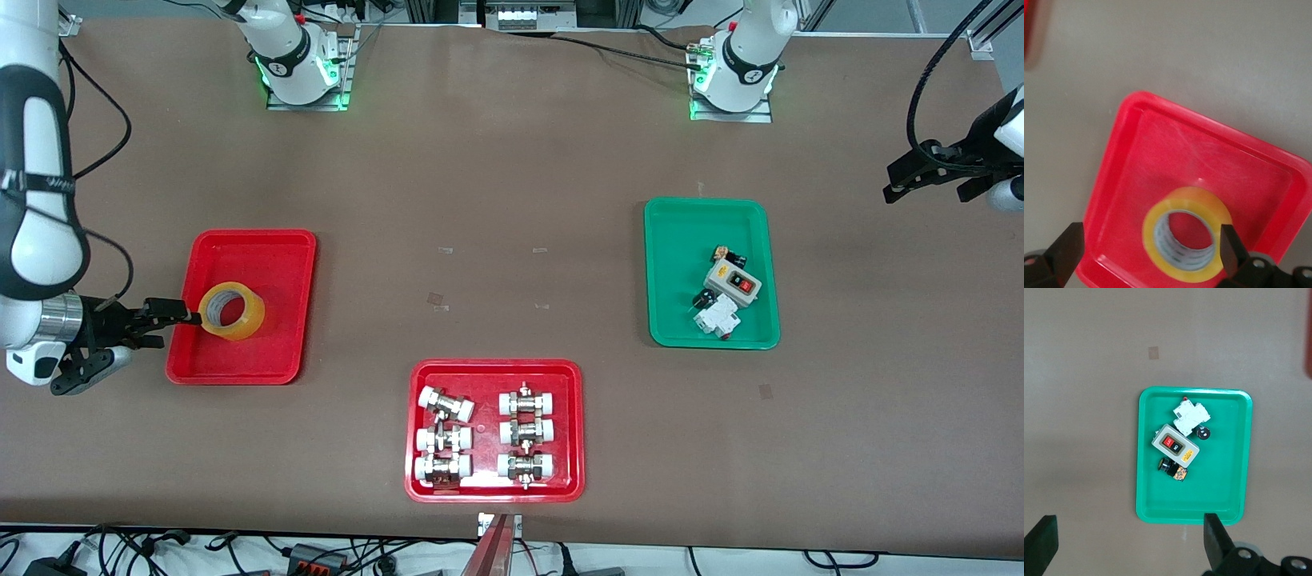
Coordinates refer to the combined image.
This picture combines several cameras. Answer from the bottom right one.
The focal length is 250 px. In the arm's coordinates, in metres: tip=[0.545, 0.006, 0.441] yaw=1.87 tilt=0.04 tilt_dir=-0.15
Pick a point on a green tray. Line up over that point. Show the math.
Green tray: at (1149, 454)
Spot straight below the gripper: (1146, 428)
Error right in the image: about 0.004 m
Error up in the image: about -0.064 m
Image right, in the arm's axes = (cos(yaw), sin(yaw)) = (cos(1.87), sin(1.87)) = (-0.295, 0.956)
Image up, in the arm's axes = (-sin(yaw), cos(yaw)) = (-0.956, -0.295)
Move = error right * image right + error up * image up = 0.004 * (-0.295, 0.956) + (-0.064) * (-0.956, -0.295) = (0.060, 0.023) m
Goal = tip + move = (0.545, 0.006) + (0.060, 0.023) = (0.605, 0.029) m
Length of the move = sqrt(0.060^2 + 0.023^2) = 0.064 m
Lined up to begin with (within 0.02 m)? 0.064 >= 0.02, so no
